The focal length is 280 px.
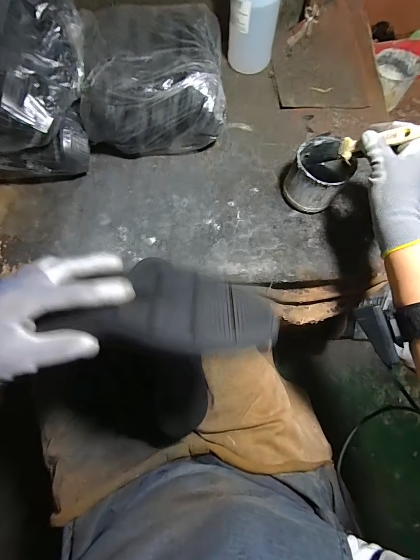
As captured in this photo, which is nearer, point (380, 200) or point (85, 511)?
point (380, 200)

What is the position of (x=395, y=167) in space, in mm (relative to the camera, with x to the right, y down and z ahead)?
(213, -129, 318)

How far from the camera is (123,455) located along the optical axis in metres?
0.45

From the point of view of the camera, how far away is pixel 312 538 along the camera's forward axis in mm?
232

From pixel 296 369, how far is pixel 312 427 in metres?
0.37

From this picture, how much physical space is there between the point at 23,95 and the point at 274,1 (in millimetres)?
456

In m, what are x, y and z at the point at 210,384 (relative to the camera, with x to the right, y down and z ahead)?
(0.001, 0.165, 0.441)

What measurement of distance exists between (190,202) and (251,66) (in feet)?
1.07

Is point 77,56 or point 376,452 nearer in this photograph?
point 77,56

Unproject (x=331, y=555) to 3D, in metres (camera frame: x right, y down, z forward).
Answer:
(0.094, 0.212, 0.217)

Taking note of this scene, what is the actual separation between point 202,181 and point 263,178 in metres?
0.12

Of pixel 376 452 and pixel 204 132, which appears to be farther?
pixel 376 452

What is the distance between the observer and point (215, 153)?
534 mm

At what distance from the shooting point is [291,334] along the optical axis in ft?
2.97

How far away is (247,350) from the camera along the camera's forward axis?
0.47m

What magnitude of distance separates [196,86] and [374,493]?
1.09 meters

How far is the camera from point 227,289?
0.47 meters

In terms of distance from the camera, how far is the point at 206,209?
0.50 metres

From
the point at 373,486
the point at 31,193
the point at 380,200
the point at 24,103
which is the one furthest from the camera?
the point at 373,486

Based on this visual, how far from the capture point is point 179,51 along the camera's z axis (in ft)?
1.53

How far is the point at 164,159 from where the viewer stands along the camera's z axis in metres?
0.53

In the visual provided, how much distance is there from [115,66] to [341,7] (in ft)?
1.54

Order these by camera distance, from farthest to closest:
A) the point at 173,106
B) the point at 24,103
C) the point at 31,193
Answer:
the point at 31,193
the point at 173,106
the point at 24,103
